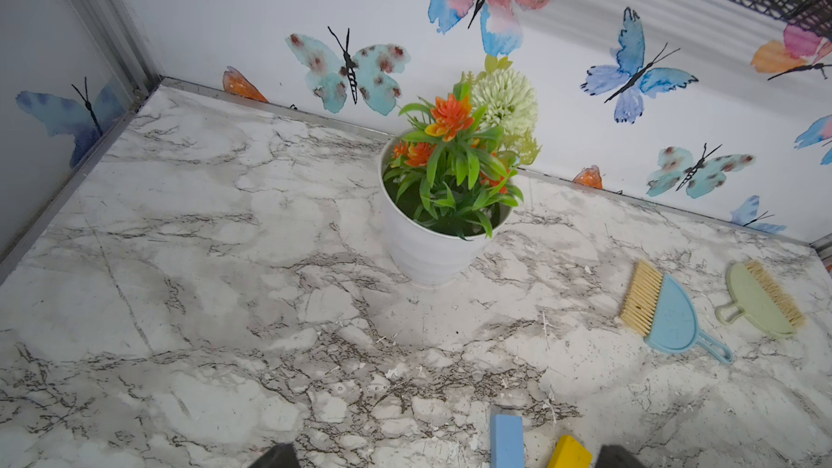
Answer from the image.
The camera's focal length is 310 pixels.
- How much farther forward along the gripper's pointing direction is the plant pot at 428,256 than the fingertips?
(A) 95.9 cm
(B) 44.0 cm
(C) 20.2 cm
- (C)
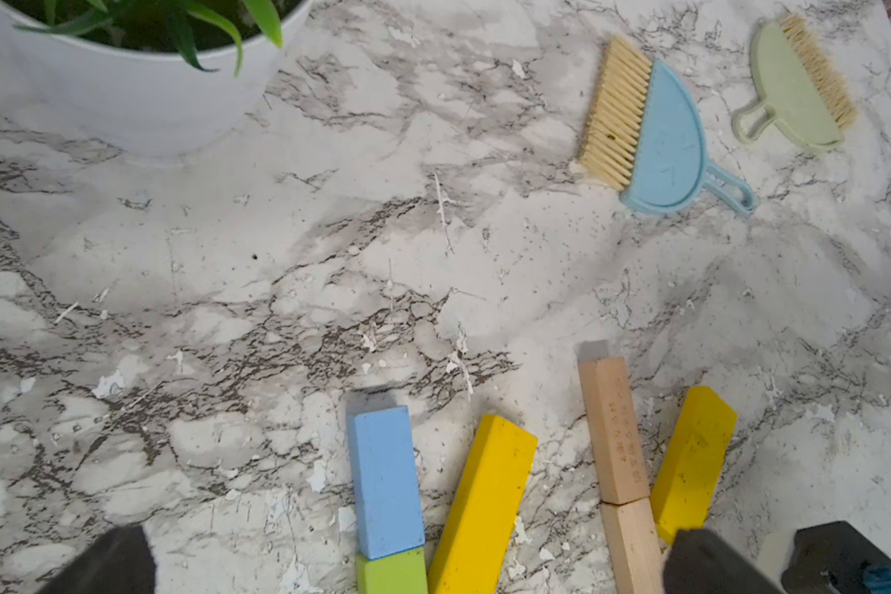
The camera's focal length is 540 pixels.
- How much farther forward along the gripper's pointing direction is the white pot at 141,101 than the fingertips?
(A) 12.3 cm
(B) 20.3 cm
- (A)
